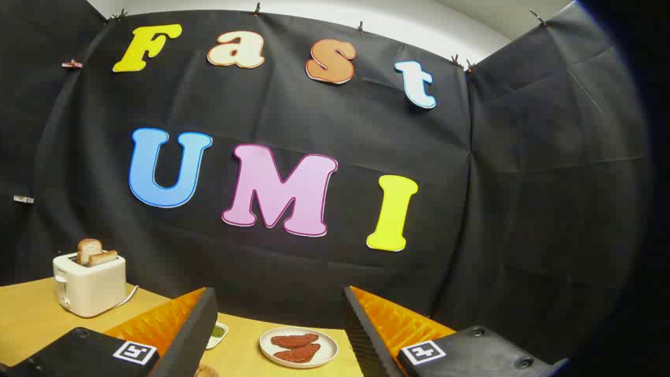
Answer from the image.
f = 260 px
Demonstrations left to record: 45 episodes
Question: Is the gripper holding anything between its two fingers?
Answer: No, the gripper's fingers are open and it isn't holding anything.

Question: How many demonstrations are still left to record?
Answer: There are 45 episodes left to record.

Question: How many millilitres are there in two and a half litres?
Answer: There are 2,500 millilitres in two and a half litres.

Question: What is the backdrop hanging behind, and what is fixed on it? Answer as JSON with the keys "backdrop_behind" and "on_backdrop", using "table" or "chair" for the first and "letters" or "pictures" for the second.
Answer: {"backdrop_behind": "table", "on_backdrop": "letters"}

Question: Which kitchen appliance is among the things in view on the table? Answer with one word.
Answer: Toaster

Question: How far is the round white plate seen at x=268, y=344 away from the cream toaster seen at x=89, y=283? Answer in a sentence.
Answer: It comes to 462 millimetres.

